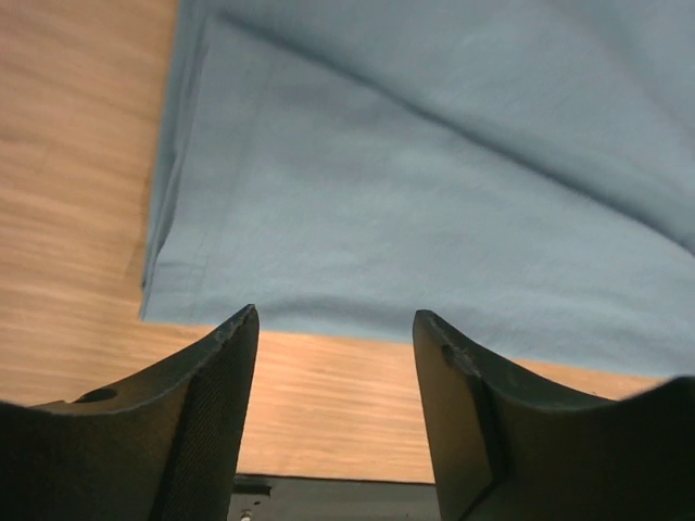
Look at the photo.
Estimate the distance from the camera to the spot at (354, 156). Tell me briefly. -> Its depth is about 196 mm.
What's the camera's distance to the spot at (419, 71)? Tell me briefly. -> About 177 mm from the camera.
What is the distance between the camera and the spot at (261, 280)? Tell me briefly. -> That's 231 mm.
Tell me the distance between the camera and the spot at (27, 301). Tell me briefly. -> About 211 mm.
Compute the depth of the spot at (125, 405) in camera coordinates. Tell me briefly. -> About 66 mm from the camera.
